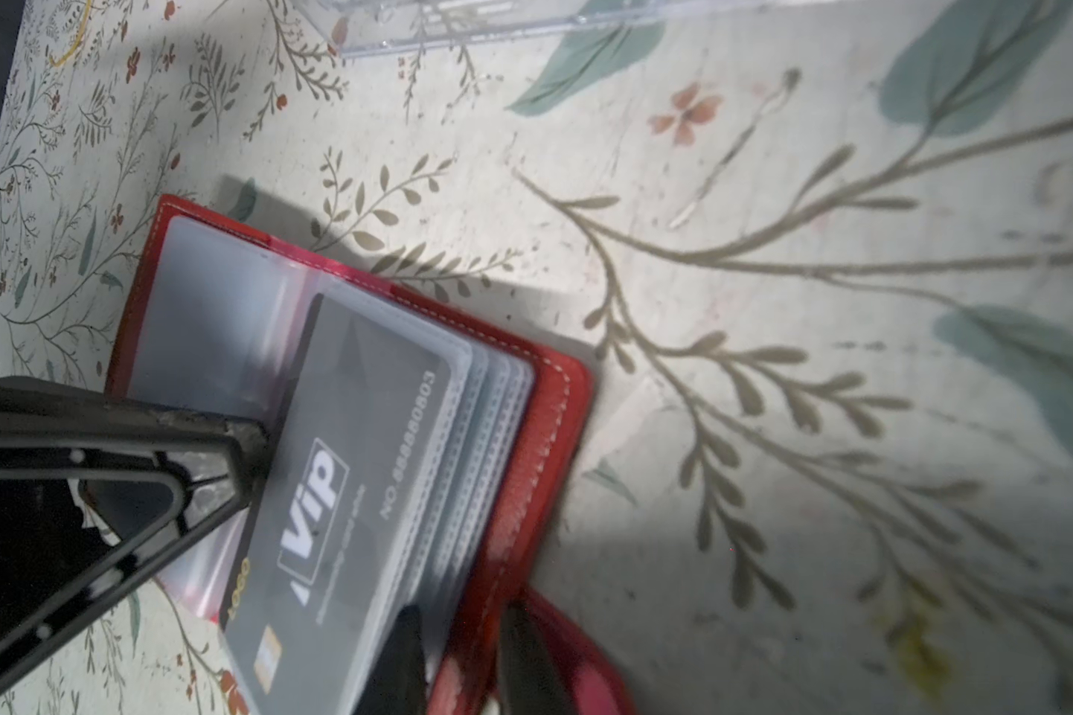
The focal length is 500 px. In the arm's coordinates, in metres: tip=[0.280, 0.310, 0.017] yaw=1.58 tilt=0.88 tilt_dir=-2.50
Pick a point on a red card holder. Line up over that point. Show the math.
Red card holder: at (561, 395)
Spot straight below the gripper: (471, 637)
Offset right in the image ≈ 0.019 m
Offset up in the image ≈ 0.042 m
Image right, in the arm's axes = (cos(yaw), sin(yaw)) = (cos(1.58), sin(1.58)) = (-0.009, 1.000)
Image up, in the arm's axes = (-sin(yaw), cos(yaw)) = (-1.000, -0.009)
Move = offset right × image right + offset up × image up = 0.019 × (-0.009, 1.000) + 0.042 × (-1.000, -0.009) = (-0.042, 0.019) m
Goal = tip + move = (0.280, 0.310) + (-0.042, 0.019) = (0.238, 0.329) m
Length of the move = √((-0.042)² + 0.019²) = 0.046 m
Lined up before the move (within 0.02 m)? 0.046 ≥ 0.02, so no
